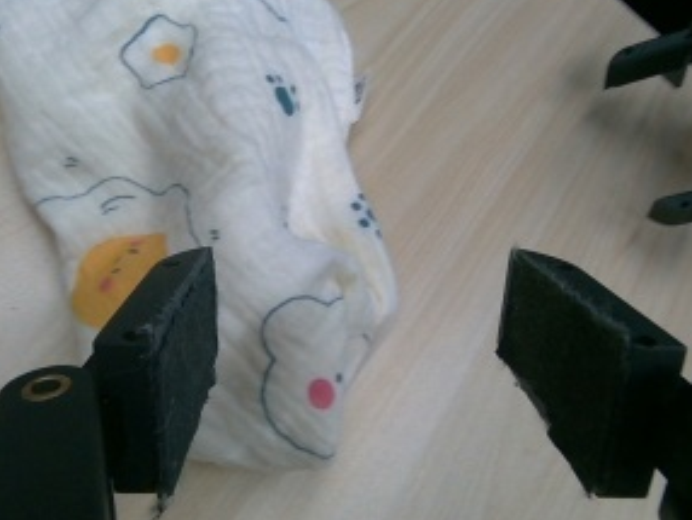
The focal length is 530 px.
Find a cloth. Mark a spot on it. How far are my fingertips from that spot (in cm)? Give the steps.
Where the fingertips would meet: pixel (362, 284), depth ≈ 11.2 cm
Cloth: pixel (173, 73), depth ≈ 17.0 cm
Forward = object depth − fingertip depth = 17.0 − 11.2 = 5.8 cm
Right of the fingertips ≈ -5.6 cm
Down from the fingertips ≈ -6.5 cm
Distance = √(forward² + right² + down²) = √(5.8² + (-5.6)² + (-6.5)²) = 10.4 cm
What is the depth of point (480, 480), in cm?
18.9
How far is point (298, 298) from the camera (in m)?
0.140
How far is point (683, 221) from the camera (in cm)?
24.4
